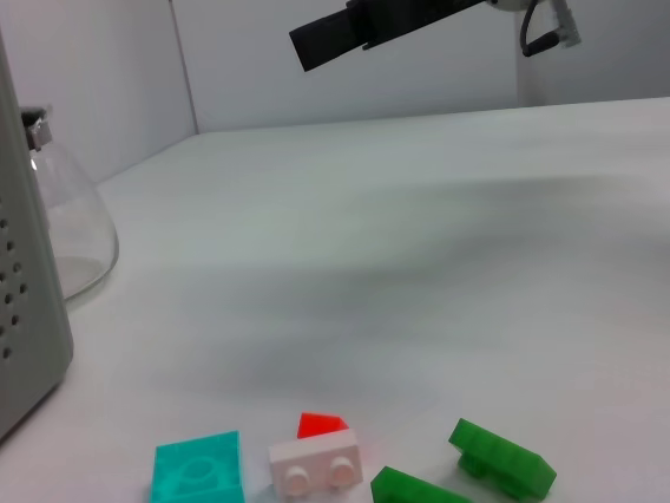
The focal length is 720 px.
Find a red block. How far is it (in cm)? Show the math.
Position in the image: (314, 425)
Edge pixels: (299, 426), (342, 417)
Size in pixels = sqrt((342 - 299)**2 + (426 - 417)**2) = 44 px
Real size ~ 1.6 cm
Depth = focal length * real size / size in pixels = 720 * 1.6 / 44 = 26.2 cm
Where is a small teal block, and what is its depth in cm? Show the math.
Position in the image: (199, 470)
Edge pixels: (155, 466), (240, 466)
Size in pixels = 240 - 155 = 85 px
Real size ~ 3.2 cm
Depth = focal length * real size / size in pixels = 720 * 3.2 / 85 = 27.1 cm
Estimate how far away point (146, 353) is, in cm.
37.5
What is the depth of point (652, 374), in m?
0.288
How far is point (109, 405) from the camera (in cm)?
33.2
